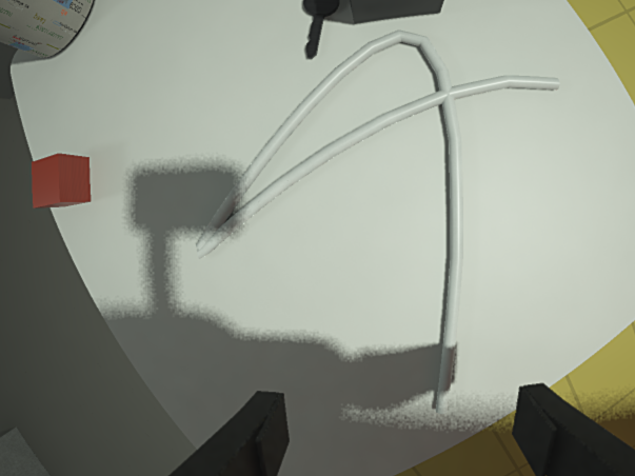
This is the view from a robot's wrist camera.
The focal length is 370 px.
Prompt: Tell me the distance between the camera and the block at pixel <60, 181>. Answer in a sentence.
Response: From where the picture was taken, the block at pixel <60, 181> is about 184 mm away.

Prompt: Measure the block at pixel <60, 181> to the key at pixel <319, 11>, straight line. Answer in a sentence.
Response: The Euclidean distance from the block at pixel <60, 181> to the key at pixel <319, 11> measures 177 mm.

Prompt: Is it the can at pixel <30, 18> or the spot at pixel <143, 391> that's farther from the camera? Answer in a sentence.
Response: Of the two, the can at pixel <30, 18> and the spot at pixel <143, 391>, the farther is the spot at pixel <143, 391>.

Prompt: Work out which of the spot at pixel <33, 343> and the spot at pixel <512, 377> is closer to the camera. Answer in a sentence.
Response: Between the spot at pixel <512, 377> and the spot at pixel <33, 343>, the nearer to the camera turns out to be the spot at pixel <512, 377>.

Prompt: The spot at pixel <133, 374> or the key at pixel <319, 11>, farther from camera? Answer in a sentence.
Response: Measured from the camera, the farther of the spot at pixel <133, 374> and the key at pixel <319, 11> is the spot at pixel <133, 374>.

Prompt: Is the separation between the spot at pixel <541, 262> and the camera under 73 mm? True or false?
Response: false

